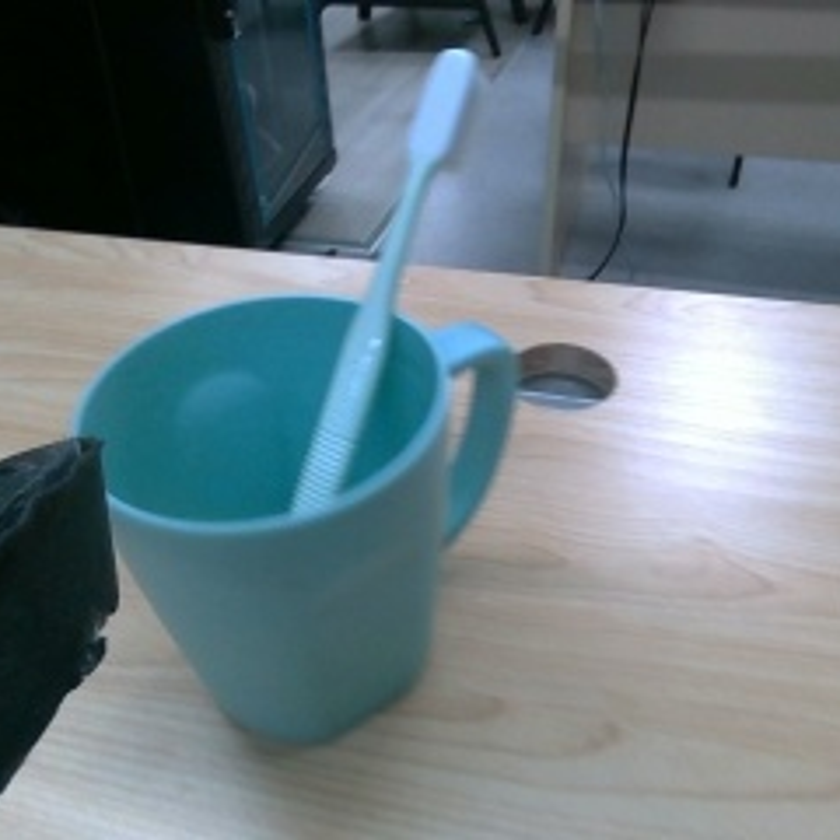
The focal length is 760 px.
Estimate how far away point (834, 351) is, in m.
0.35
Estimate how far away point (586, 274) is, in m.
1.66
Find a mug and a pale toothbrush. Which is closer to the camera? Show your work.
Mug: pixel (292, 593), depth ≈ 16.0 cm
Pale toothbrush: pixel (316, 481), depth ≈ 18.7 cm
Compare the depths: 16.0 < 18.7
Closer to the camera: mug
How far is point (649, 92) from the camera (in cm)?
129.3
